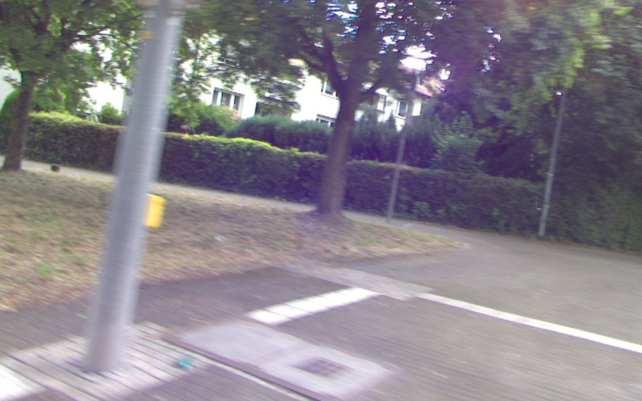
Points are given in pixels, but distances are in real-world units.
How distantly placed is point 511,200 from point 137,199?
13809 mm

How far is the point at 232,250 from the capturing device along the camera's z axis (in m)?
7.90

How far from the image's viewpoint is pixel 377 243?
1014 centimetres

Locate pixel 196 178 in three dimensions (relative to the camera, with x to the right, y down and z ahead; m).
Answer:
(-3.84, -0.67, 18.48)

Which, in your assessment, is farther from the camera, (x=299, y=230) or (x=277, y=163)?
(x=277, y=163)

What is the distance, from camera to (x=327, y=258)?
845cm

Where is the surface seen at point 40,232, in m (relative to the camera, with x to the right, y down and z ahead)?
(-3.19, 0.34, 6.95)

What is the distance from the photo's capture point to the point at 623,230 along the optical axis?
55.8ft

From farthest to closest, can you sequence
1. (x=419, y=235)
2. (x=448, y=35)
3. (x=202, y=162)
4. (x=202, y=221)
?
(x=202, y=162)
(x=419, y=235)
(x=202, y=221)
(x=448, y=35)

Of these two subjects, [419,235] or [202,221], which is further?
[419,235]

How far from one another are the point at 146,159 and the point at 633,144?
13747mm

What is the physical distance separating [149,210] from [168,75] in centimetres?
83

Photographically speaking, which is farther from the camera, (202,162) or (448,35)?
(202,162)

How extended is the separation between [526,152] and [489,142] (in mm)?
1253

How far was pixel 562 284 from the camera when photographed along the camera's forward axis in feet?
28.1

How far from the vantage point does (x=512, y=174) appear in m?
19.2

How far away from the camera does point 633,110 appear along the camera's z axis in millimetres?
13728

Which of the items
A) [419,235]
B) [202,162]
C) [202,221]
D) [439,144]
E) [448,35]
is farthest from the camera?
[202,162]

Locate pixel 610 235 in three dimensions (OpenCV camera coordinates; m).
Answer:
(8.13, 0.96, 16.04)

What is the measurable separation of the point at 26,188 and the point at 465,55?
7.54 meters

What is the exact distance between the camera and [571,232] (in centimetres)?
1576

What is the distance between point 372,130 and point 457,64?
31.0 feet

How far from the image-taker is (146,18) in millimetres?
3577
